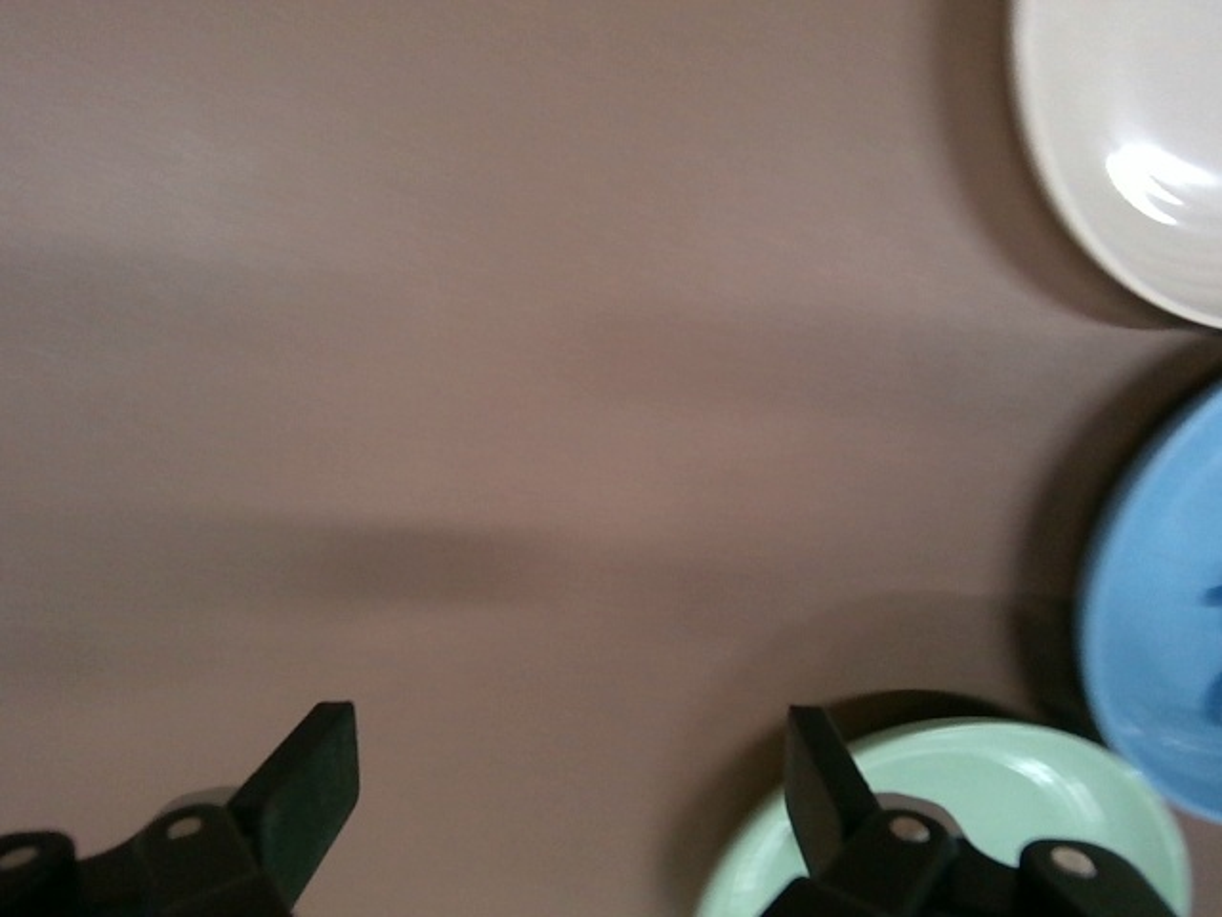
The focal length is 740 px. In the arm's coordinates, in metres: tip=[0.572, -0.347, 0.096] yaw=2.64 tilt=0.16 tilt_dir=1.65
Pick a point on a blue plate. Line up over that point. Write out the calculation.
Blue plate: at (1152, 597)
Going straight down, the gripper lands at: (563, 578)
Gap right in the image ≈ 0.222 m
Gap up in the image ≈ -0.016 m
Image right, in the arm's axes = (cos(yaw), sin(yaw)) = (cos(2.64), sin(2.64)) = (-0.877, 0.481)
Image up, in the arm's axes = (-sin(yaw), cos(yaw)) = (-0.481, -0.877)
Move = gap right × image right + gap up × image up = 0.222 × (-0.877, 0.481) + (-0.016) × (-0.481, -0.877) = (-0.187, 0.121) m
Target = tip + move = (0.572, -0.347) + (-0.187, 0.121) = (0.385, -0.226) m
Length of the move = √((-0.187)² + 0.121²) = 0.223 m
Lined up to begin with (within 0.02 m)? 0.223 ≥ 0.02, so no
